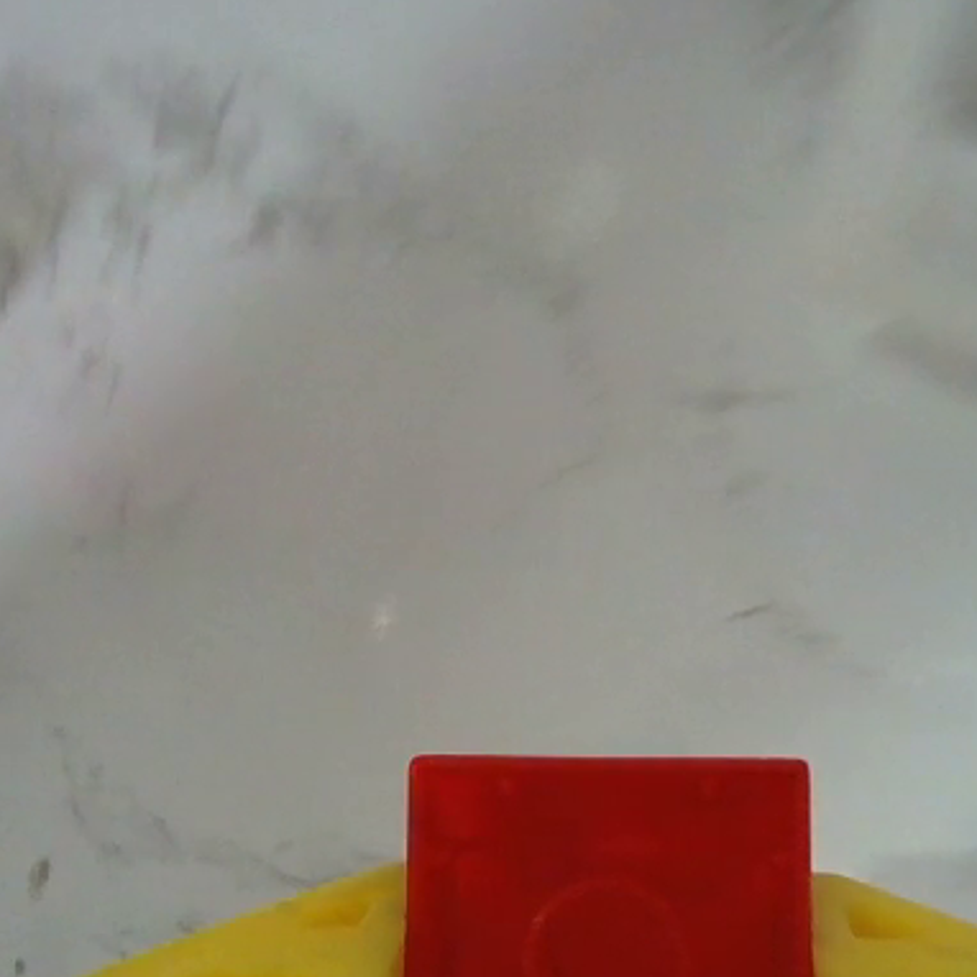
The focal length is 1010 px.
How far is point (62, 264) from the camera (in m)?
0.222
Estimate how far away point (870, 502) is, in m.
0.173
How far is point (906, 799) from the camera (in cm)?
16.2
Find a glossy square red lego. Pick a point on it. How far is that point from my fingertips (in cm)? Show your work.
Where the fingertips would meet: pixel (609, 926), depth: about 9.3 cm
Glossy square red lego: pixel (612, 932), depth: about 6.9 cm
Ahead = object depth - fingertip depth = 6.9 - 9.3 = -2.4 cm
Right of the fingertips: about 0.0 cm
Down from the fingertips: about -0.9 cm
Distance = sqrt(ahead^2 + right^2 + down^2) = sqrt((-2.4)^2 + 0.0^2 + (-0.9)^2) = 2.6 cm
